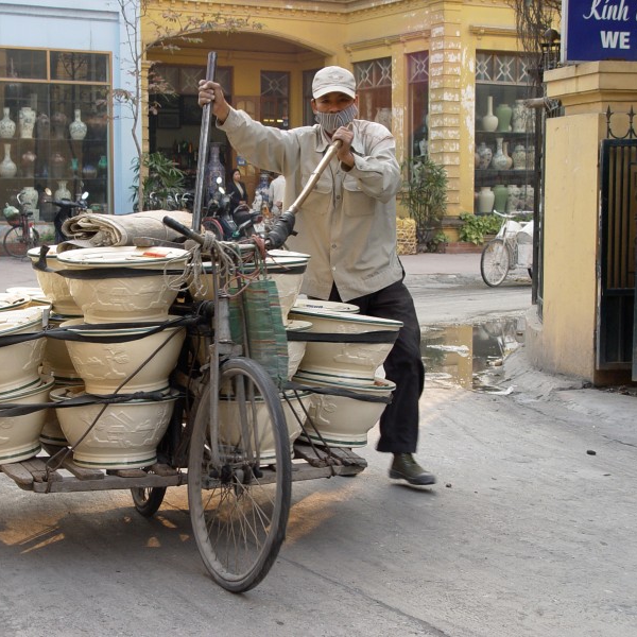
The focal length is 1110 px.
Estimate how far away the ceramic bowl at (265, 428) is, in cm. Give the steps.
Edges: (218, 420), (305, 419)
Actual size ≈ 33.6 cm
Size in pixels = √((305 - 218)² + (420 - 419)²) = 87 px
Depth = focal length · actual size / size in pixels = 1110 · 33.6 / 87 = 428.7 cm
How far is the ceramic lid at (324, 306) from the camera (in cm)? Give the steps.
Edges: (293, 303), (359, 309)
Actual size ≈ 28.9 cm
Size in pixels = √((359 - 293)² + (309 - 303)²) = 66 px
Depth = focal length · actual size / size in pixels = 1110 · 28.9 / 66 = 486.0 cm
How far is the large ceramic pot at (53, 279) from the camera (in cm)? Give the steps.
Edges: (40, 246), (67, 316)
Actual size ≈ 31.9 cm
Size in pixels = √((67 - 40)² + (316 - 246)²) = 75 px
Depth = focal length · actual size / size in pixels = 1110 · 31.9 / 75 = 472.1 cm
